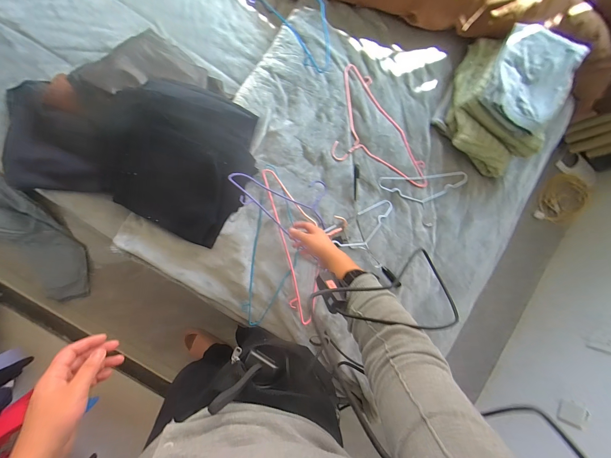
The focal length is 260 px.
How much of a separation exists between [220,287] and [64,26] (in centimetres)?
83.8

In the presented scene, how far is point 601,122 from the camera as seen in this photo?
1315 millimetres

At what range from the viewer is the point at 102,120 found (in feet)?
2.105

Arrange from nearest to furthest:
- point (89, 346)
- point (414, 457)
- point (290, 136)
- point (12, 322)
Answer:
point (414, 457), point (89, 346), point (290, 136), point (12, 322)

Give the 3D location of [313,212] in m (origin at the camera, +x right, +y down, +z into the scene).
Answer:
(0.023, -0.047, 0.755)

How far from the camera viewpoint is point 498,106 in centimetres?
72.1

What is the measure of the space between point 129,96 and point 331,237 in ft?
2.037

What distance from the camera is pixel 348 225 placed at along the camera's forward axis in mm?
771

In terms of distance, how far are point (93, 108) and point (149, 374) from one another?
983 mm

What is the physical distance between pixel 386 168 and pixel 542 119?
1.392 feet

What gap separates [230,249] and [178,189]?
0.200 meters

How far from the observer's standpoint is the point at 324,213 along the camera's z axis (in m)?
0.766

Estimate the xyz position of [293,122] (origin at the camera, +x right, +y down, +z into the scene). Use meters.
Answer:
(-0.035, -0.307, 0.760)

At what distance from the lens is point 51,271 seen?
3.480 feet

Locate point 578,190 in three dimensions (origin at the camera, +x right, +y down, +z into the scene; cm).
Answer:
(144.2, -20.5, 138.8)

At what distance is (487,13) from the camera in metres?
0.784

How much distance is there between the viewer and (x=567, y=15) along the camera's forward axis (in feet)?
2.480

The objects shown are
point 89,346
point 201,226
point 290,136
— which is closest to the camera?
point 89,346

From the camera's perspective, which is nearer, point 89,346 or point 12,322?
point 89,346

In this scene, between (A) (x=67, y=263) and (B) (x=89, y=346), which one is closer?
(B) (x=89, y=346)

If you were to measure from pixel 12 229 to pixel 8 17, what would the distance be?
28.59 inches

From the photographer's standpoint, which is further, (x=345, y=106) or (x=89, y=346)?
(x=345, y=106)

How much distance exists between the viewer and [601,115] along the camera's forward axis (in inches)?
49.38
